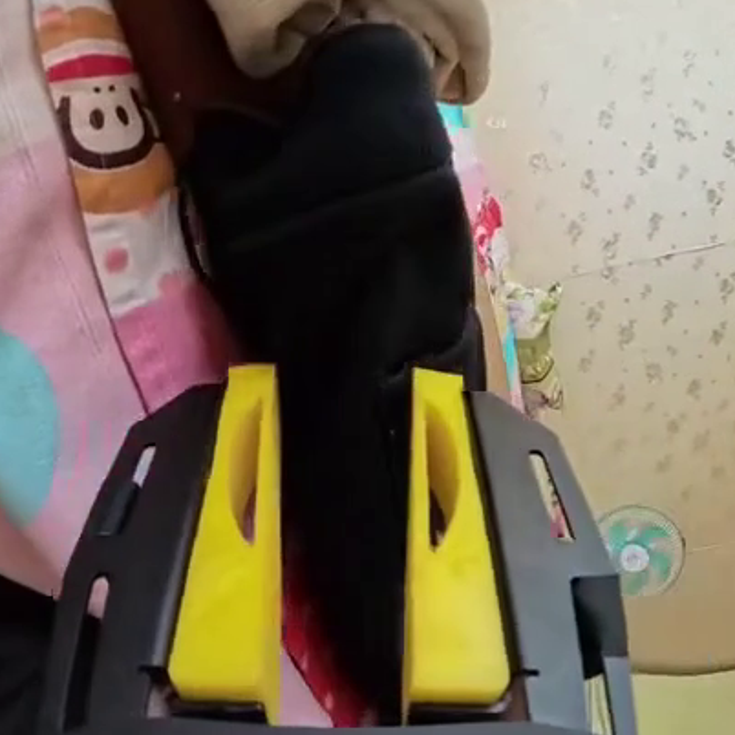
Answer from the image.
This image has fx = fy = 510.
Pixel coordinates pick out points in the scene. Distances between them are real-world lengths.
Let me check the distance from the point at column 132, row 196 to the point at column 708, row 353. Around 2317 millimeters
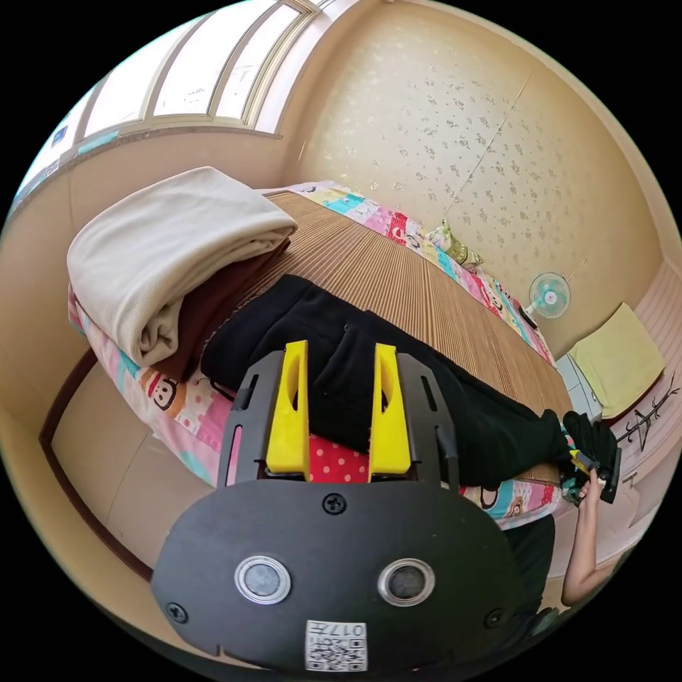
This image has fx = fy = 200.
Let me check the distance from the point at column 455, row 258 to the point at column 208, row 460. Around 1754 millimeters
